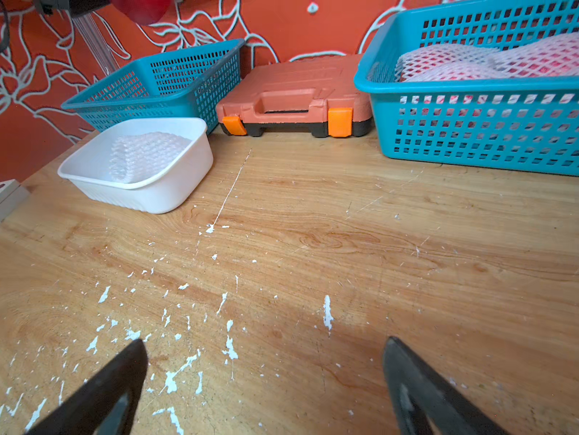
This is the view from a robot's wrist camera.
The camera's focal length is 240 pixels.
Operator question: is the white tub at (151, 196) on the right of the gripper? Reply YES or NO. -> NO
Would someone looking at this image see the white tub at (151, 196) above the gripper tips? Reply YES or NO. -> YES
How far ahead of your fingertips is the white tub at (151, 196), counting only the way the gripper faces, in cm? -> 23.2 centimetres
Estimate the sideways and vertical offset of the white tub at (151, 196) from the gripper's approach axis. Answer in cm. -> left 15.3 centimetres, down 3.8 centimetres
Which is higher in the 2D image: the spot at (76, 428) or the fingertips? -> the fingertips
